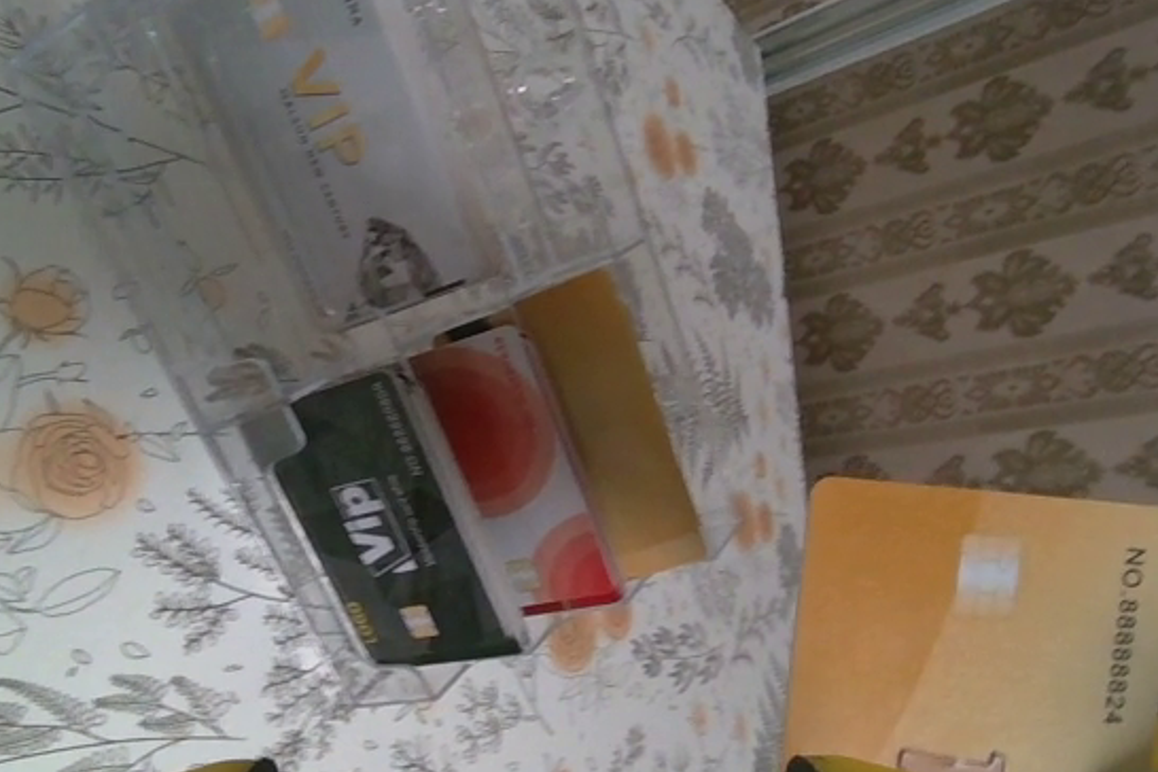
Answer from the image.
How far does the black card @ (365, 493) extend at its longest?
0.09 m
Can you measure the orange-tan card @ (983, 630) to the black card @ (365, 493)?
0.16 m
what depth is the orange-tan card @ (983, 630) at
0.11 m
